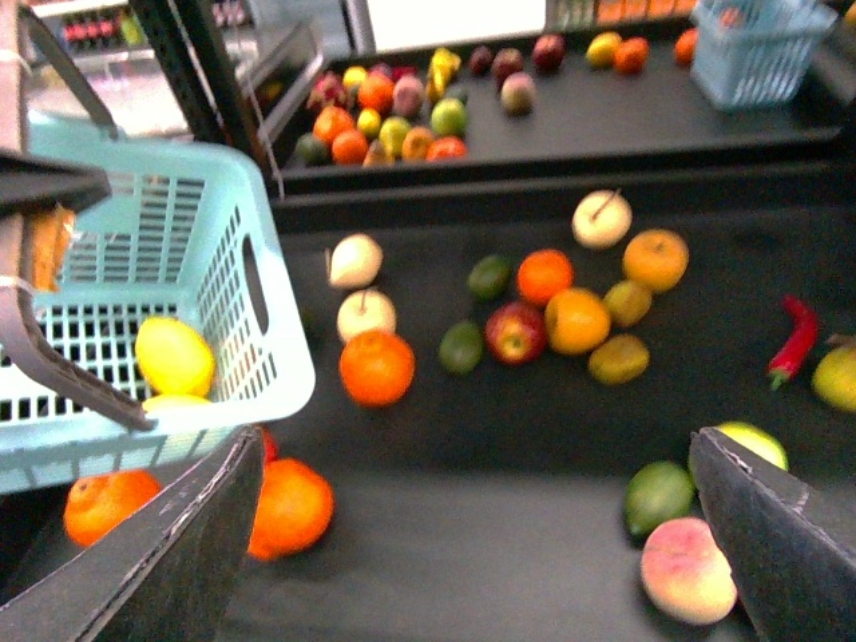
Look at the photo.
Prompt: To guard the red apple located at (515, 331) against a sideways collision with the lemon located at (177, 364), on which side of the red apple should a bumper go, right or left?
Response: left

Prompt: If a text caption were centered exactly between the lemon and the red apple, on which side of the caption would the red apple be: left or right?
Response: right

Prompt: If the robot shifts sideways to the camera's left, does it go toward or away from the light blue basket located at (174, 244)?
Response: toward

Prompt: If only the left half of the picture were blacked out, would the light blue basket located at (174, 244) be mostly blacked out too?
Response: yes

